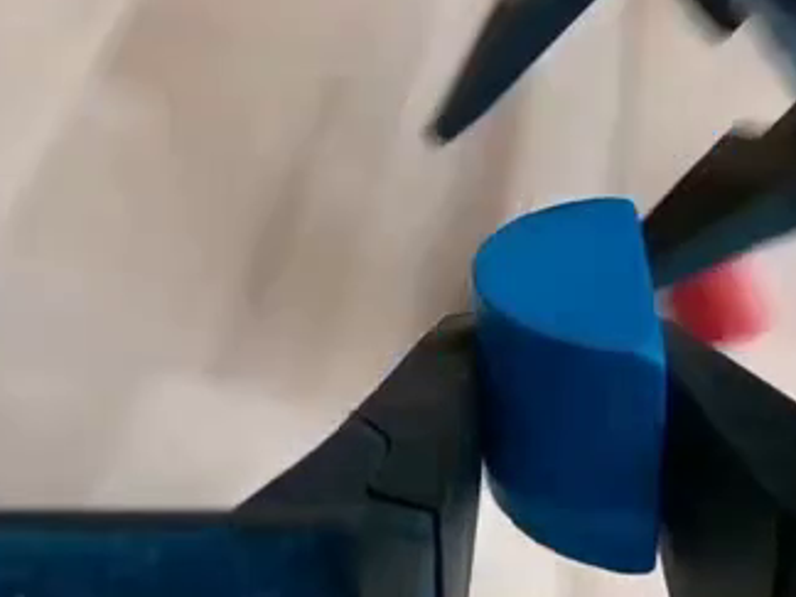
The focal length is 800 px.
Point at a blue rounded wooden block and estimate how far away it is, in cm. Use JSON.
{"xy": [561, 276], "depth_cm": 9.3}
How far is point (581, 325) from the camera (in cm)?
8.3
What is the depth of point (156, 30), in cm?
25.5
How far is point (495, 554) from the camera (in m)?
0.24
